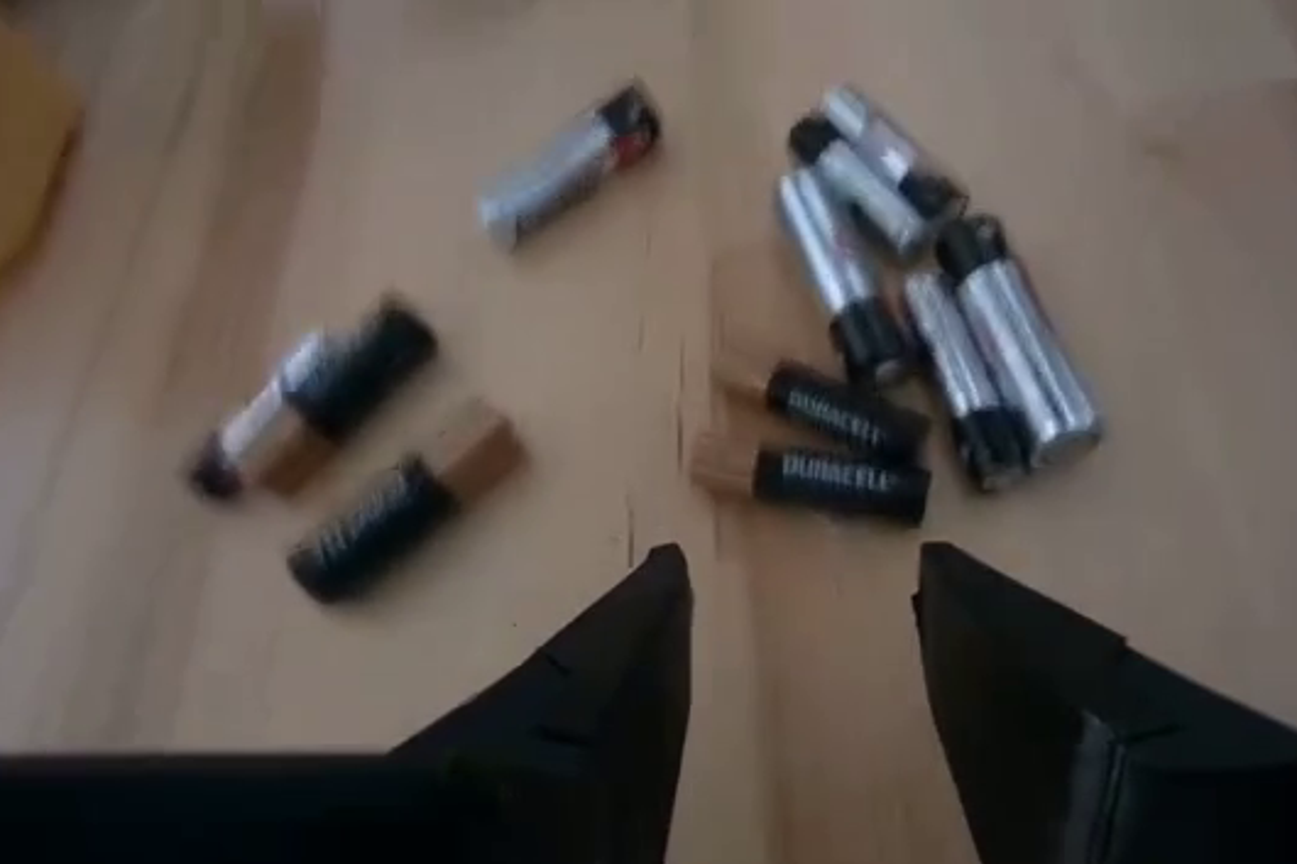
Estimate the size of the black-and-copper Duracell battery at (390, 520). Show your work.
True size ≈ 4.8 cm
Edges: (307, 590), (508, 422)
Apparent size = √((508 − 307)² + (590 − 422)²) = 262 px
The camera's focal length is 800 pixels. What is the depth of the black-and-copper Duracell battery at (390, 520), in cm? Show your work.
Depth = focal length × true size / apparent size = 800 × 4.8 / 262 = 14.7 cm
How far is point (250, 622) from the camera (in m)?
0.157
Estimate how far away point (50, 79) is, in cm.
23.8
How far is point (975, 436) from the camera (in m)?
0.137
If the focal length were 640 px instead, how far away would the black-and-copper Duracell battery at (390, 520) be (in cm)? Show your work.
Depth = focal length × true size / apparent size = 640 × 4.8 / 262 = 11.7 cm
